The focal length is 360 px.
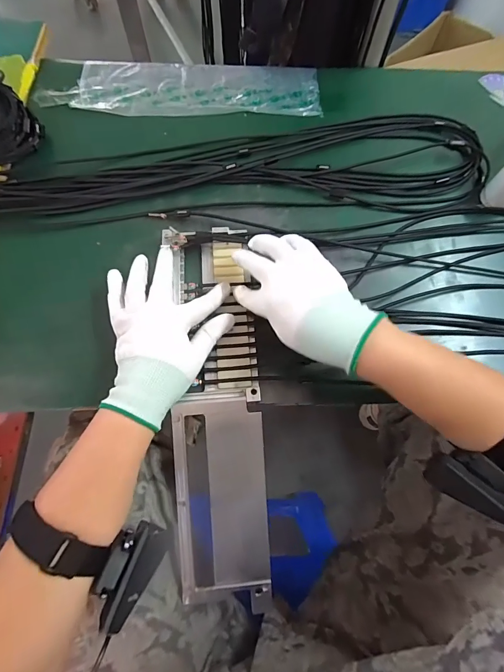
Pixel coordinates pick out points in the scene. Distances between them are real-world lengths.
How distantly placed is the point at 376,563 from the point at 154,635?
231 millimetres

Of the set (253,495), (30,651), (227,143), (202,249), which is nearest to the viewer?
(30,651)

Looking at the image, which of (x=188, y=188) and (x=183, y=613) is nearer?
(x=183, y=613)

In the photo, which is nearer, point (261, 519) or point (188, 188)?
point (261, 519)

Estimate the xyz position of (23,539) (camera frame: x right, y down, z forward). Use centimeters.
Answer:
(-16.6, 14.6, 28.0)

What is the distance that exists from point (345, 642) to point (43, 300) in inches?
19.02

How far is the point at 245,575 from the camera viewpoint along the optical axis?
1.252ft

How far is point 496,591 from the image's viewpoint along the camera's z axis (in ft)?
1.151

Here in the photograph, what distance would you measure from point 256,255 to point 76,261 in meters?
0.216

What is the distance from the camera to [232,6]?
0.720 metres

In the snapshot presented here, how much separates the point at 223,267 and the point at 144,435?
0.197m

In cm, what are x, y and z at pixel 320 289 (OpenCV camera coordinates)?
(6.3, -4.4, 32.1)

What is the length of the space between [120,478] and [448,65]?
5.237 feet

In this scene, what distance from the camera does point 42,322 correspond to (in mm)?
391

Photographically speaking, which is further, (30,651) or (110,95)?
(110,95)

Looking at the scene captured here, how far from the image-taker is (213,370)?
0.375 m

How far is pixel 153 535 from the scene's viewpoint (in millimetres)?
309

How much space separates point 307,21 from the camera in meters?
0.451

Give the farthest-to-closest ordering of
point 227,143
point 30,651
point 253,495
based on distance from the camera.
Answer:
point 227,143
point 253,495
point 30,651

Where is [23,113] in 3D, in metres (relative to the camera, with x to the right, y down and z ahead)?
(-0.283, -0.279, 0.428)

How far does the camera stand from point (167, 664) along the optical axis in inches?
14.42

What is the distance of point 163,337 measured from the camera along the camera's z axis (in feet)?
1.133

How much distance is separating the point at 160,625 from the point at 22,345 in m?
0.304
